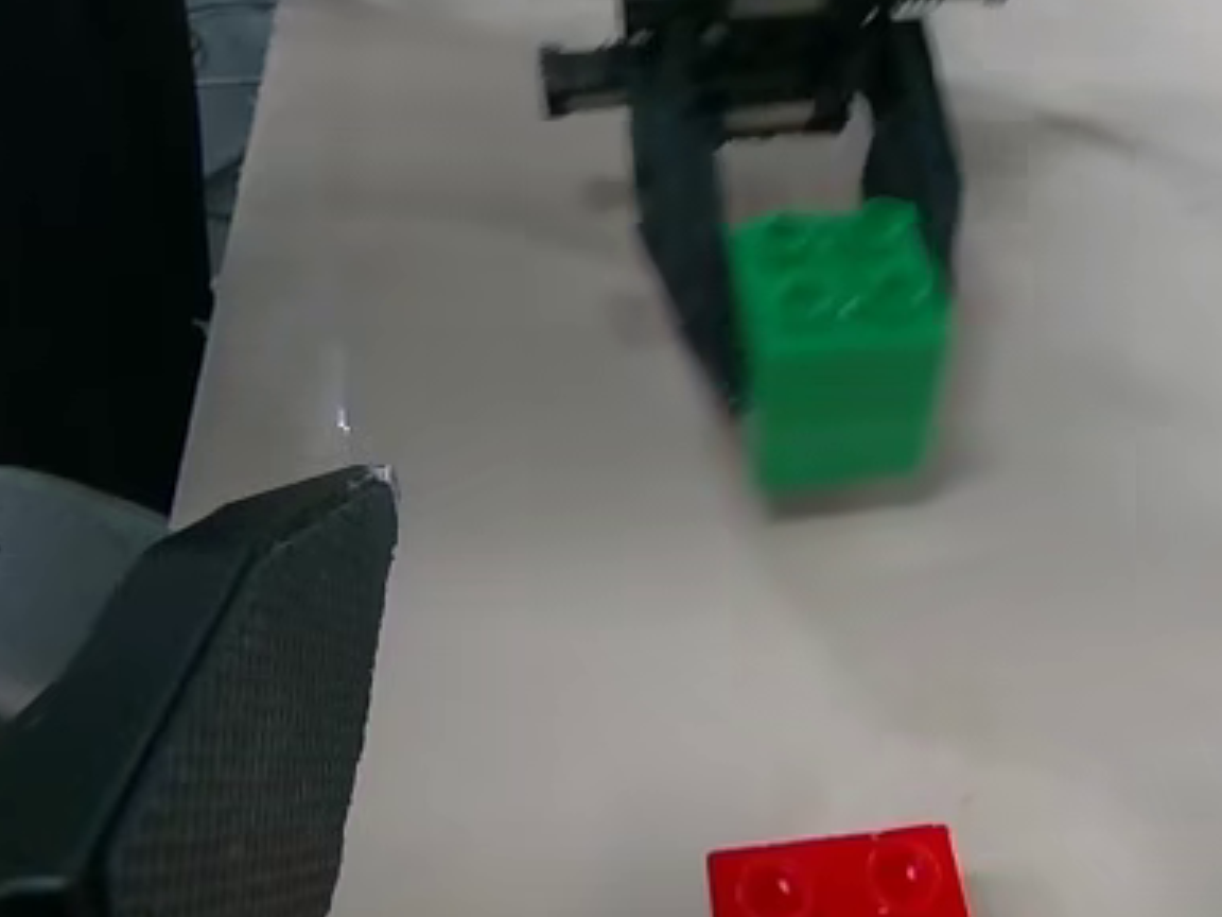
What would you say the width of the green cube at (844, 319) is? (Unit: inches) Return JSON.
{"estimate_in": 1.3}

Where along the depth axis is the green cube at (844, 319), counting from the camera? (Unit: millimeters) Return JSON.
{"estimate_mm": 198}

